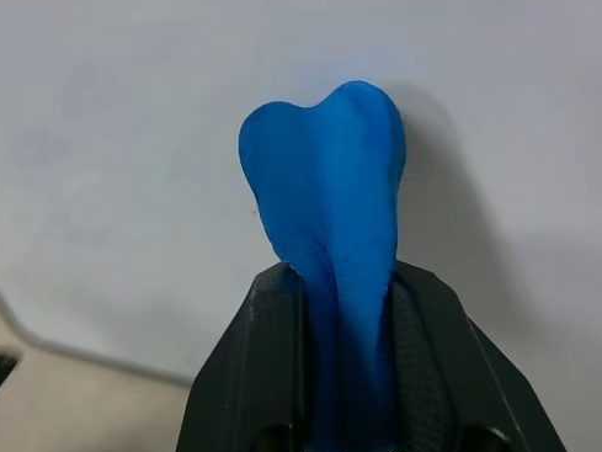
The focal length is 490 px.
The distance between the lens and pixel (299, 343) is 6.7 cm.
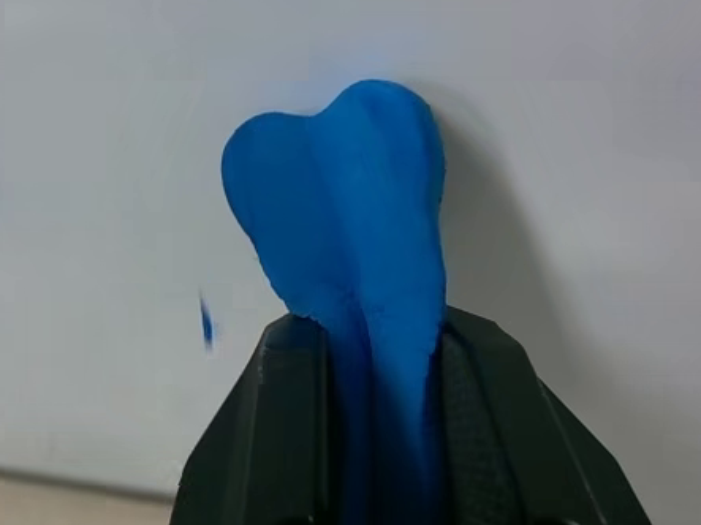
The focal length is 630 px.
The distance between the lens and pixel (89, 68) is 10.3 cm.
